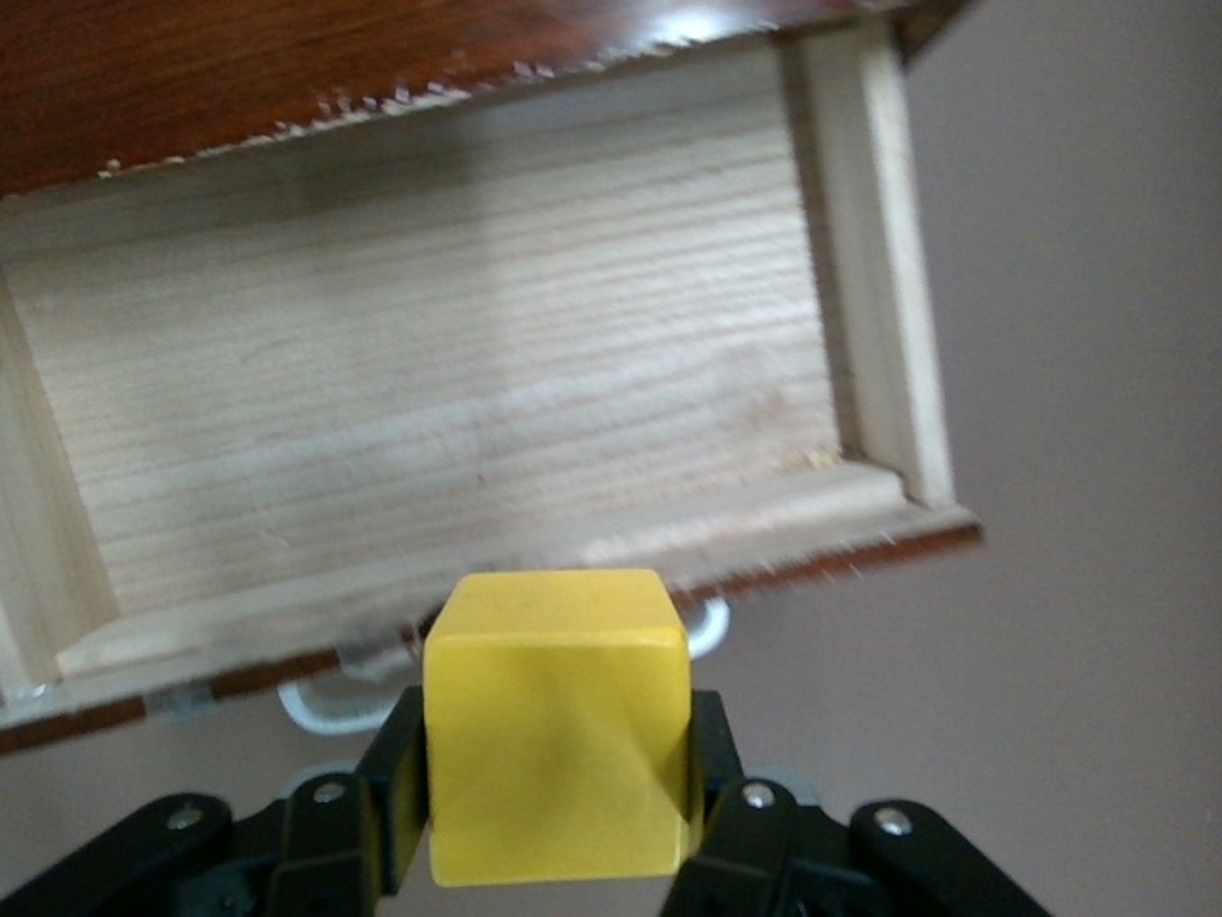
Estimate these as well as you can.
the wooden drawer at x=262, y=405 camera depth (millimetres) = 277
